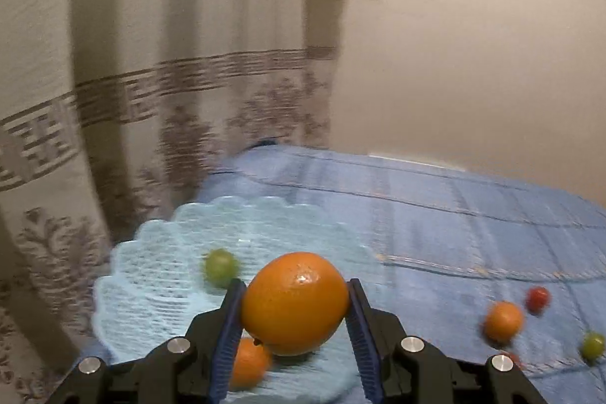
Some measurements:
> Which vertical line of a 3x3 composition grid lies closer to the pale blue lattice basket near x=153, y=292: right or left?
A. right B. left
B.
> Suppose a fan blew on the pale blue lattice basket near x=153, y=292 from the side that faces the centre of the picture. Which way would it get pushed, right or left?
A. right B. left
B.
